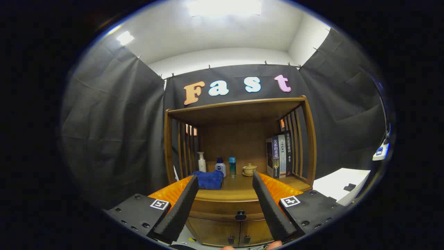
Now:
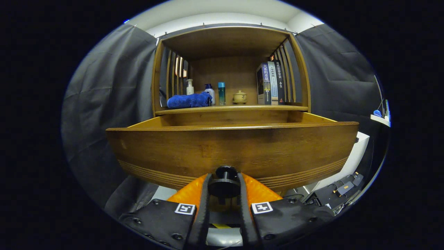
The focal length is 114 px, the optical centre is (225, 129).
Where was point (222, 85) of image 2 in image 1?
[233, 160]
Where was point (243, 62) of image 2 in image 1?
[253, 130]
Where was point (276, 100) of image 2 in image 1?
[284, 174]
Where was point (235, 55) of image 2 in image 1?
[244, 122]
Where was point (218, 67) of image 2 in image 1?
[228, 136]
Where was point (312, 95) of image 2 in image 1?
[319, 142]
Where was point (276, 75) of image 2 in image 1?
[285, 149]
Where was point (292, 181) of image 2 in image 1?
out of view
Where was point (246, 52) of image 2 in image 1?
[255, 119]
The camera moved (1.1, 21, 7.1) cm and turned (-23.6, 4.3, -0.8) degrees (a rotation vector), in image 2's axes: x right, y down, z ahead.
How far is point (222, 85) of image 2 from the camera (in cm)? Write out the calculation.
Match in image 1: (233, 160)
Lens distortion: too large to triangulate
Depth ≈ 58.9 cm
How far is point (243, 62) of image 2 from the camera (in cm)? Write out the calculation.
Match in image 1: (253, 130)
Lens distortion: too large to triangulate
Depth ≈ 60.8 cm
